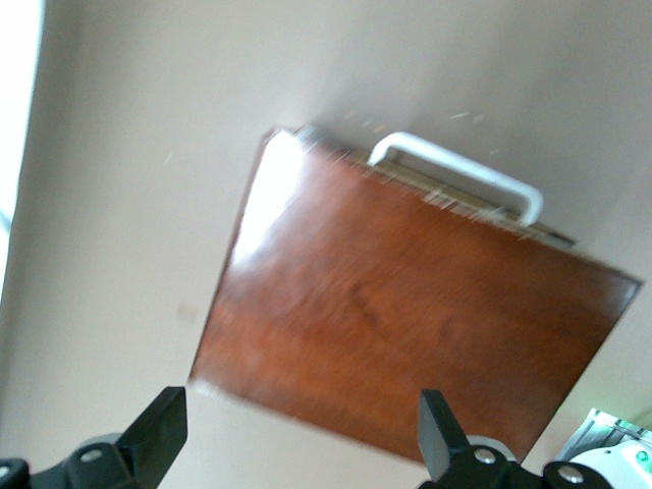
Looking through the camera, the spot at pixel (559,351) is about 13.9 inches away.
Measured from the camera, the spot at pixel (363,281) is 13.6 inches away.
The vector from the spot at pixel (155,55) to the spot at pixel (577,44) has a length of 20.3 inches.
In the real scene, the spot at pixel (363,281) and the spot at pixel (262,366) are separated by 5.1 inches, point to point.
The z-distance from the camera to the spot at pixel (262,366) is 14.8 inches.
The camera is separated from the spot at pixel (351,248) by 13.3 inches.
